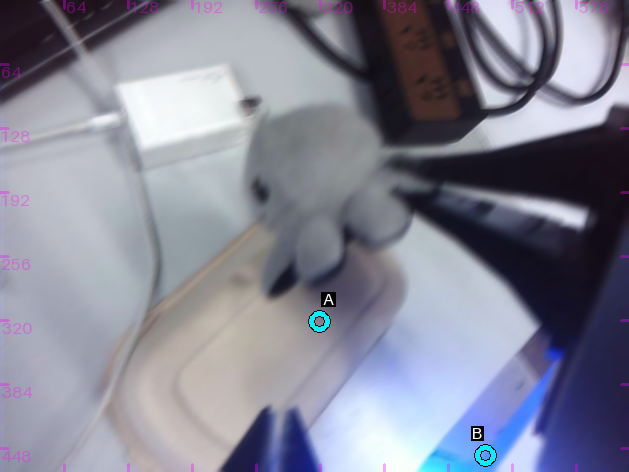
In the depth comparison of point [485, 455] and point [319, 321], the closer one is point [319, 321].
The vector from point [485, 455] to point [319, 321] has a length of 164 mm.
